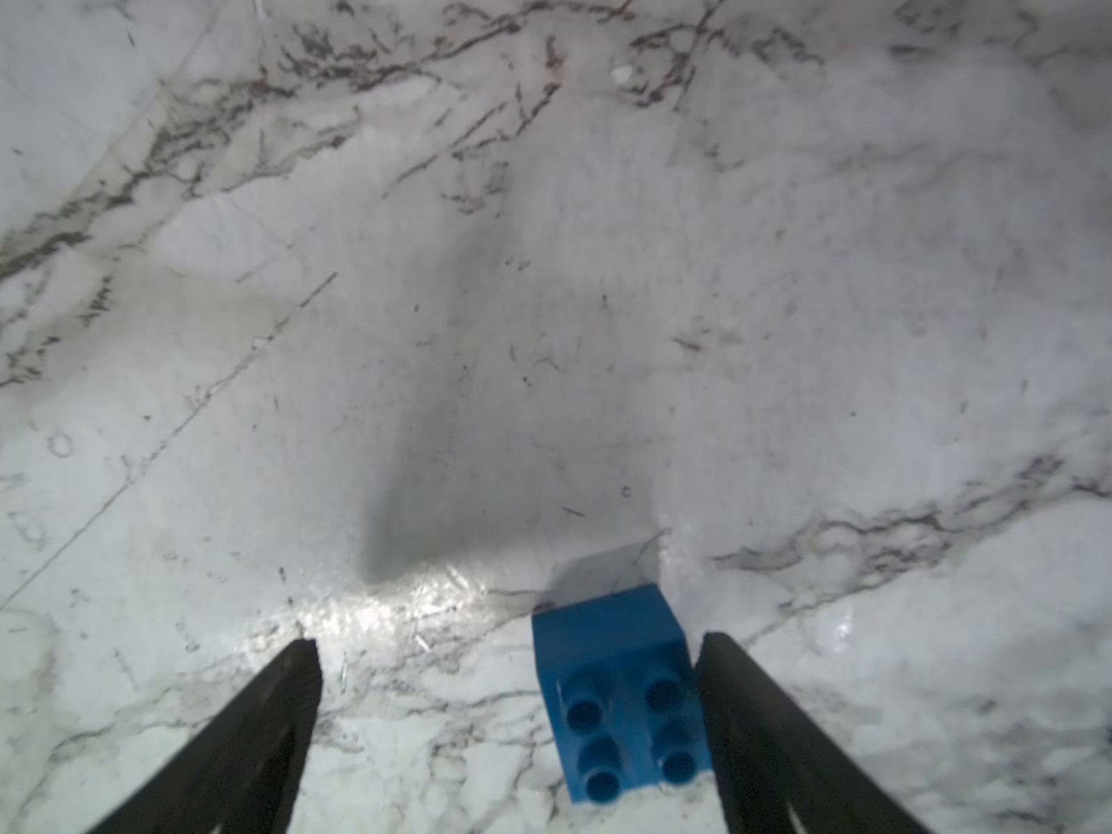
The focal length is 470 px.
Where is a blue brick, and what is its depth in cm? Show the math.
Position in the image: (614, 658)
Edges: (548, 714), (694, 677)
Apparent size = sqrt((694 - 548)^2 + (714 - 677)^2) = 151 px
True size: about 3.0 cm
Distance = focal length * true size / apparent size = 470 * 3.0 / 151 = 9.3 cm
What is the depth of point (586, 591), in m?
0.114
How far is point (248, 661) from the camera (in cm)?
11.8
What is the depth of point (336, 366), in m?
0.106
